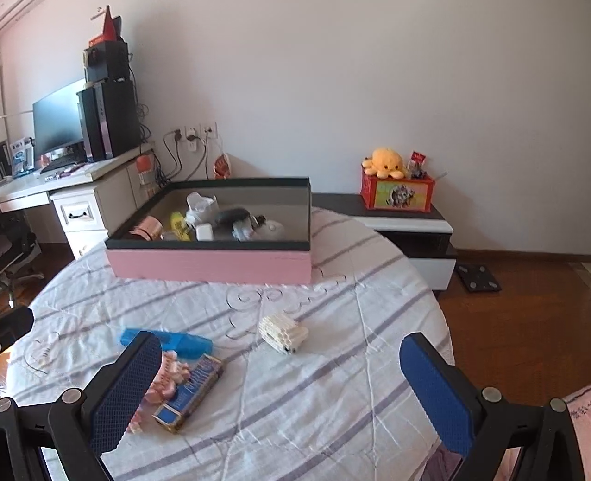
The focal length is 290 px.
**Question:** Guess how far the pink box at x=209, y=263 is from the lens. Answer in a sentence.
**Answer:** It's about 334 millimeters away.

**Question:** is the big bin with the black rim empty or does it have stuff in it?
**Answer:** it has several things in it.

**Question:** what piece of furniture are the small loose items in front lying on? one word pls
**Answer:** table

**Question:** From the camera's point of view, which is nearer: the pink pastel brick model at x=168, y=374 or the low cabinet at x=404, y=227? Tell me briefly.
**Answer:** Closer: the pink pastel brick model

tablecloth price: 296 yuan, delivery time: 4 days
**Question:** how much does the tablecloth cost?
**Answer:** the tablecloth costs 296 yuan.

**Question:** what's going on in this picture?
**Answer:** a gripper's jaws are over a cloth-covered table with a few small items and a big pink and black bin, with a computer desk and a low cabinet behind.

**Question:** The point at x=443, y=293 — depth? Answer in a sentence.
**Answer:** The depth is 1368 millimeters.

